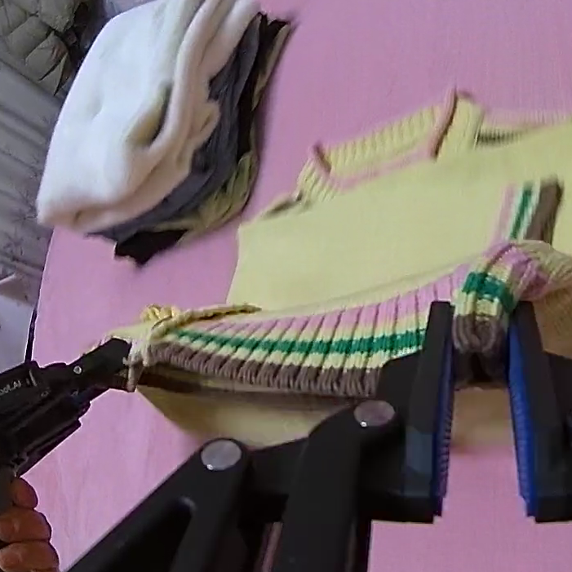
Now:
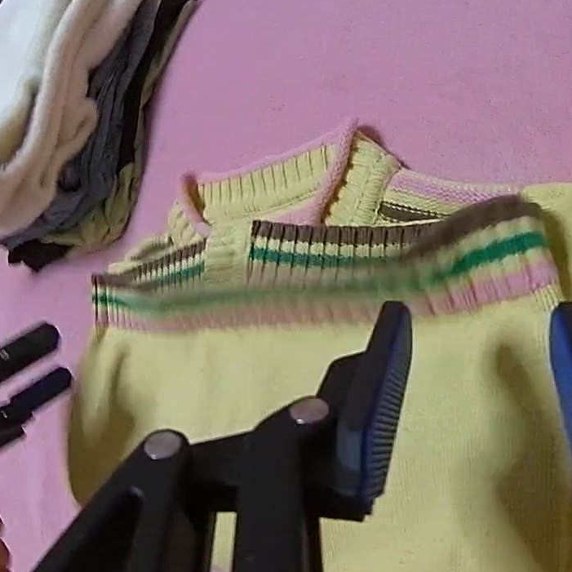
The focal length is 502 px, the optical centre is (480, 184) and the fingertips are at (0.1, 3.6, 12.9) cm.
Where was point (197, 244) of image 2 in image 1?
[327, 195]
